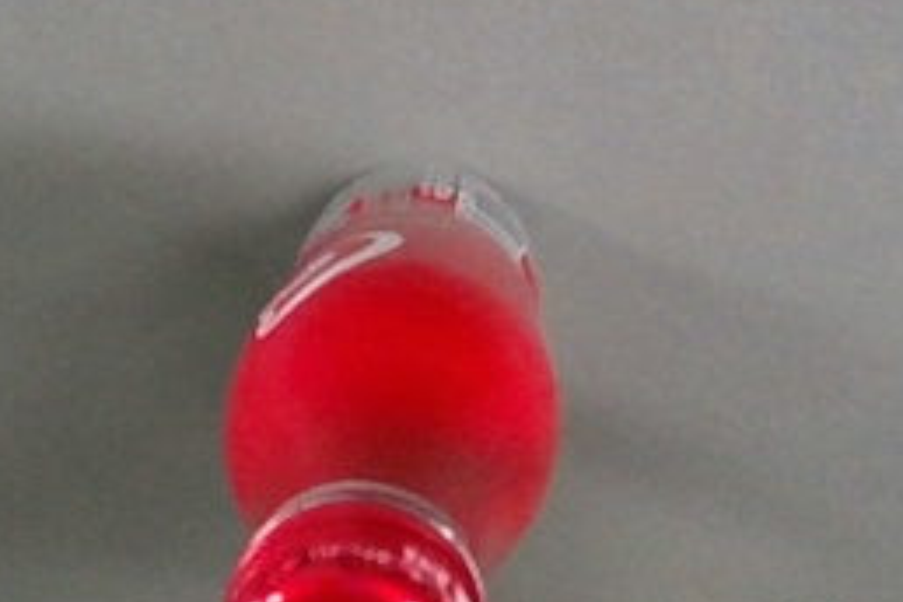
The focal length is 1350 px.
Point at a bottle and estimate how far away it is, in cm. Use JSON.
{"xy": [390, 418], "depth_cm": 16.6}
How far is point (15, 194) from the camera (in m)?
0.30
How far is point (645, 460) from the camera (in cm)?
30.6
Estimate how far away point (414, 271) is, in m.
0.20
